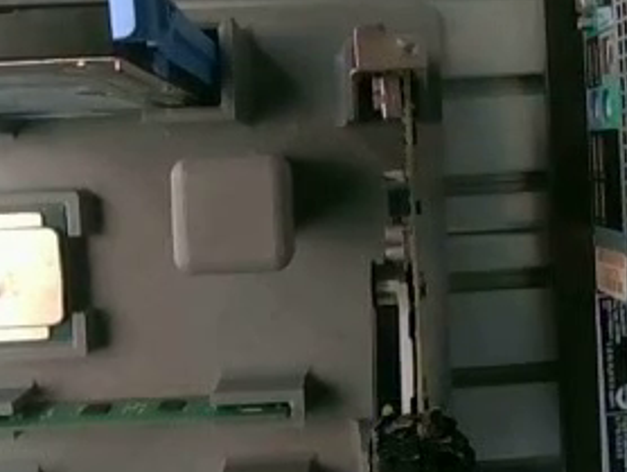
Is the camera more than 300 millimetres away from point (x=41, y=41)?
No
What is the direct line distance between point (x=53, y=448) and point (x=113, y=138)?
Looks like 127 millimetres.
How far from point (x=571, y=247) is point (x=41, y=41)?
Looks like 221 millimetres.
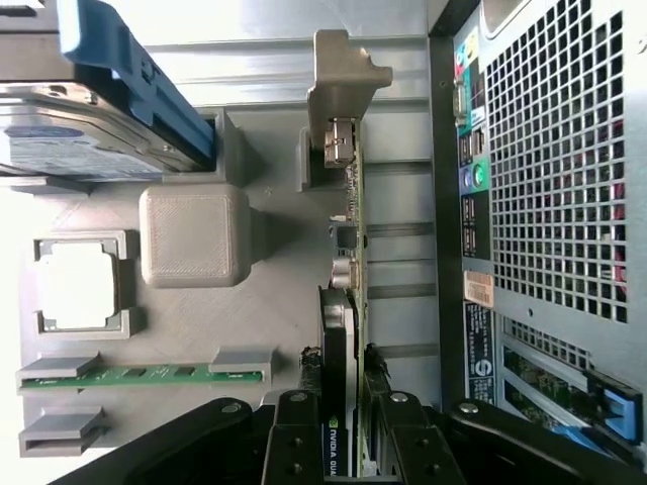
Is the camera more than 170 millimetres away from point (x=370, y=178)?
Yes
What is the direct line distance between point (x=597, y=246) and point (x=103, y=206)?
Looks like 253 millimetres.
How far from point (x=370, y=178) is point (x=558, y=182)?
Looks like 123 millimetres.
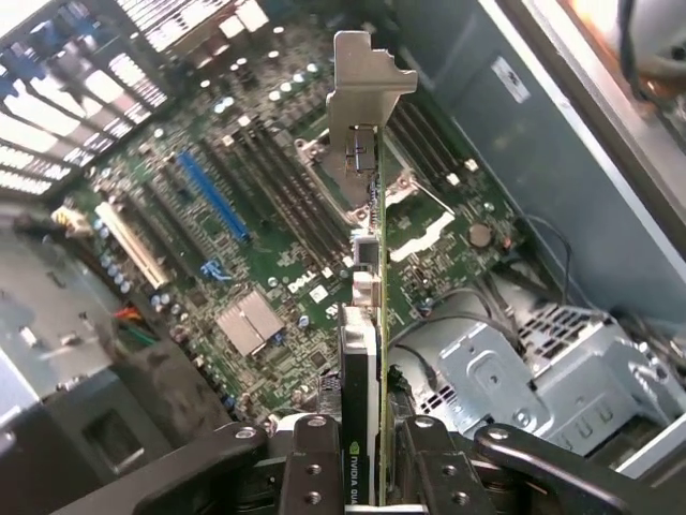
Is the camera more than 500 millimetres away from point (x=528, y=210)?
No
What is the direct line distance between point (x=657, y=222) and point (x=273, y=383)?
Looks like 304 millimetres.
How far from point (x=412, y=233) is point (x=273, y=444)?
Looks like 295 millimetres.
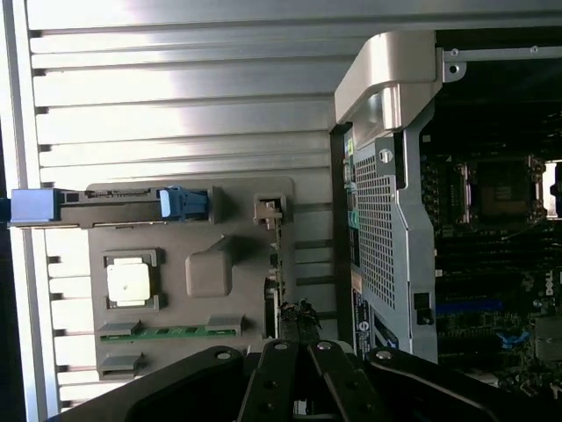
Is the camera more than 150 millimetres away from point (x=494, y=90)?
Yes
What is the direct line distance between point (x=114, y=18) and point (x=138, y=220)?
Looks like 272 millimetres.
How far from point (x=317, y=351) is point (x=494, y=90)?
Looks like 311 millimetres.
